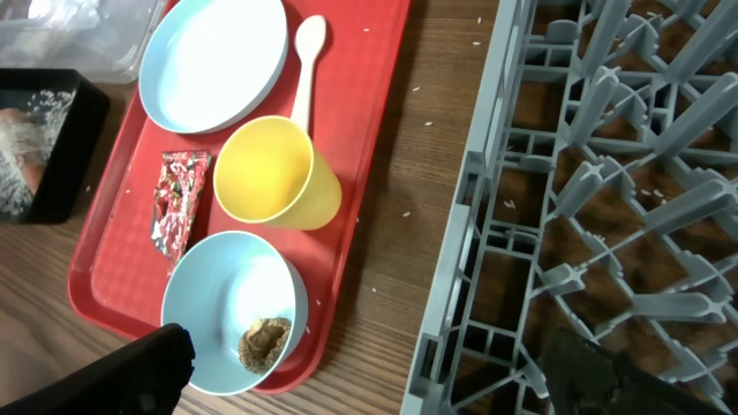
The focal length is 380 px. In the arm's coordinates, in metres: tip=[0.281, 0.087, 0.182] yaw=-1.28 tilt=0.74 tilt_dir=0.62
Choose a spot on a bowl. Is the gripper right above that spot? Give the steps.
Bowl: at (236, 284)
Spot straight below the gripper: (420, 327)
Offset right in the picture ≈ -0.172 m
Offset up in the picture ≈ 0.029 m
Picture right, in the arm's axes = (cos(yaw), sin(yaw)) = (cos(-1.28), sin(-1.28)) = (0.287, -0.958)
Picture up, in the arm's axes = (-sin(yaw), cos(yaw)) = (0.958, 0.287)
Move = offset right × picture right + offset up × picture up = -0.172 × (0.287, -0.958) + 0.029 × (0.958, 0.287) = (-0.022, 0.173) m
Goal = tip + move = (0.281, 0.087) + (-0.022, 0.173) = (0.259, 0.260) m
Length of the move = √((-0.022)² + 0.173²) = 0.174 m
Lined up (within 0.02 m)? 0.174 ≥ 0.02, so no
